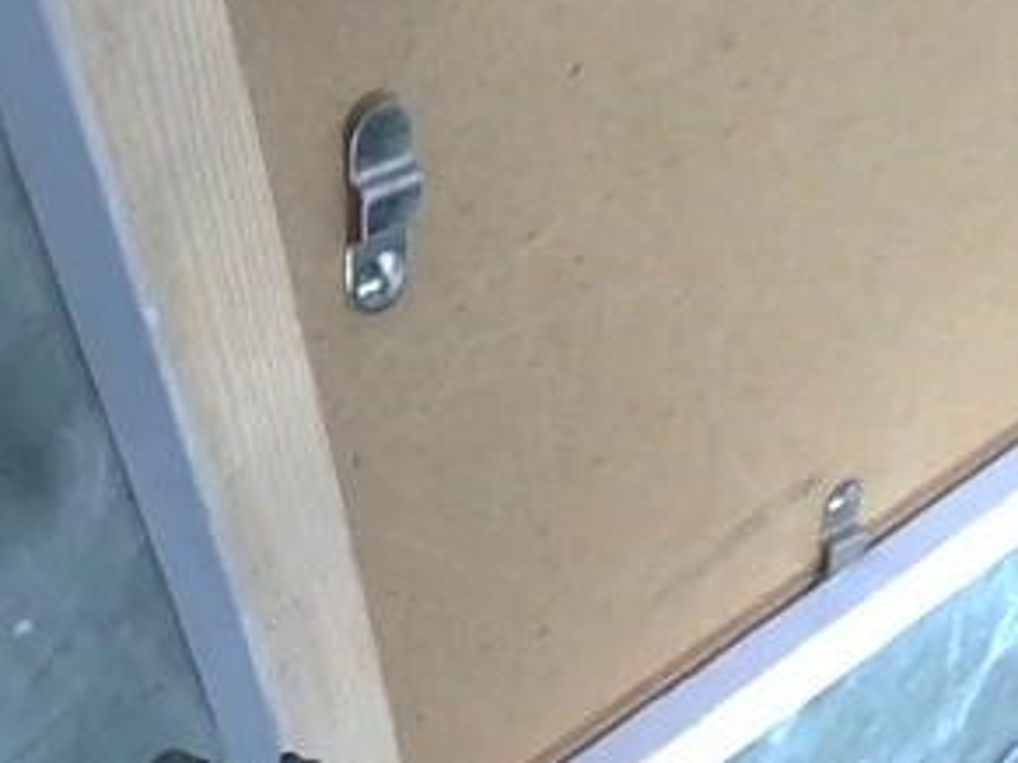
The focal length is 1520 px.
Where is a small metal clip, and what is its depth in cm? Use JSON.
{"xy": [383, 134], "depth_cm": 15.5}
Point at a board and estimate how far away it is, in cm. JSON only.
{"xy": [897, 50], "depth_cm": 19.4}
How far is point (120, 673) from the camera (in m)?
0.184
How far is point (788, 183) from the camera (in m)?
0.196
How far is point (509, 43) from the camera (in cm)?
15.8
